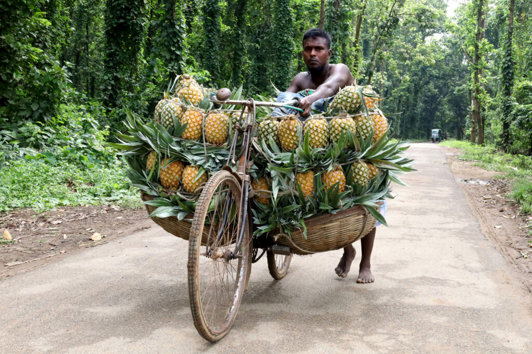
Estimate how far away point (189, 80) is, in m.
3.820
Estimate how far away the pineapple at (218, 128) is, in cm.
338.5
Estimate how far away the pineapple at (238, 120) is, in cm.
346.9
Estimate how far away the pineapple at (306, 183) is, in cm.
325.4
